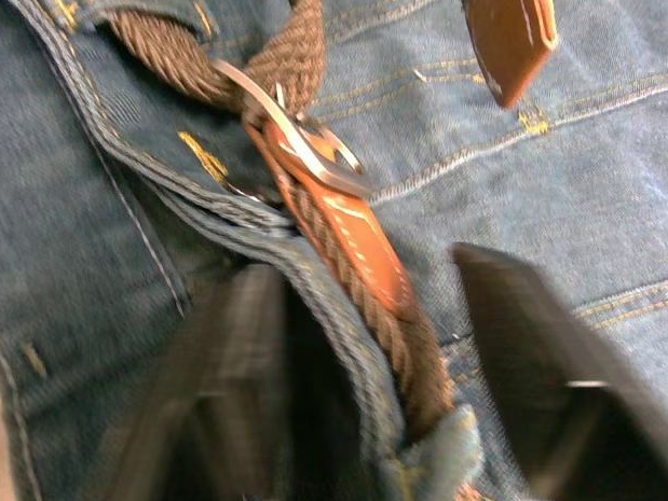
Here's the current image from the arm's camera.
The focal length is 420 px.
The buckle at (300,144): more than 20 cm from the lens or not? No
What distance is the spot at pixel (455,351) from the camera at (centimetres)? 11.1 cm
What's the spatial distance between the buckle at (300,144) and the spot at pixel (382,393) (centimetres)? 5.0 cm
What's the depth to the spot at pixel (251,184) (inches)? 3.7 in
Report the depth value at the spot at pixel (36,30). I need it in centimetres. 10.4 cm
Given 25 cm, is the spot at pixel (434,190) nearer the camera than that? Yes
